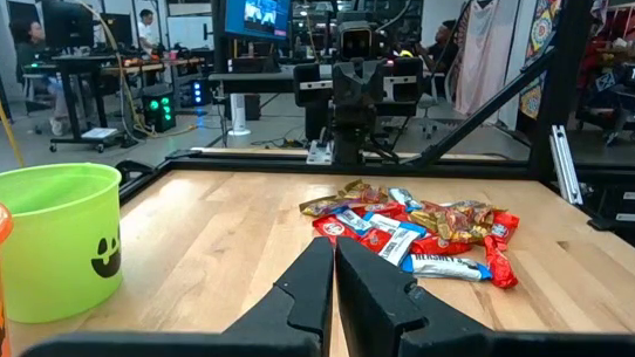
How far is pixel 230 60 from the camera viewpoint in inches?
53.78

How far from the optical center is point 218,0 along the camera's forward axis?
3.958ft

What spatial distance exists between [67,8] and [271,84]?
10.571 feet

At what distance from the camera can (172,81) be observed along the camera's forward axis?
191.40 inches

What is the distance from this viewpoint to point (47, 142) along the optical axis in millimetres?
4189

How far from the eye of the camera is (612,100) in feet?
2.88

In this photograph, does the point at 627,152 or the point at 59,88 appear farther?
the point at 59,88

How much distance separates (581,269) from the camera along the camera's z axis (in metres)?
0.44

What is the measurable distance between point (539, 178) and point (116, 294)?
0.73 m

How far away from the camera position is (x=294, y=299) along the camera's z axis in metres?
0.07

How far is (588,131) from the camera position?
4.23 m

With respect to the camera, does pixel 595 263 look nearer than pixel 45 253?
No

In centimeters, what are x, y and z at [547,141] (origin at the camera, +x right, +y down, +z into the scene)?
(41.7, -6.7, 71.1)

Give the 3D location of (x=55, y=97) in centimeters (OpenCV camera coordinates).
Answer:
(-285.6, -88.3, 399.8)

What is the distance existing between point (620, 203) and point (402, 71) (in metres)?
0.50

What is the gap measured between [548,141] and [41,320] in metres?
0.80

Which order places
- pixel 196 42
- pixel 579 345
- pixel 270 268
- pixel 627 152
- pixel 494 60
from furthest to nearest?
pixel 196 42, pixel 494 60, pixel 627 152, pixel 270 268, pixel 579 345

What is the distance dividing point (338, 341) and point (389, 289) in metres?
0.28

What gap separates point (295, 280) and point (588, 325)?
0.39 metres

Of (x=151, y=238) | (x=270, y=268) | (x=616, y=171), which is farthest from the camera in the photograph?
(x=616, y=171)

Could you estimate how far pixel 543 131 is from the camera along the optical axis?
709mm

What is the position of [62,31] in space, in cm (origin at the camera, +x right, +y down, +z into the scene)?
(-233.8, -135.4, 338.7)

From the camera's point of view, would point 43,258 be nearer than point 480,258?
Yes
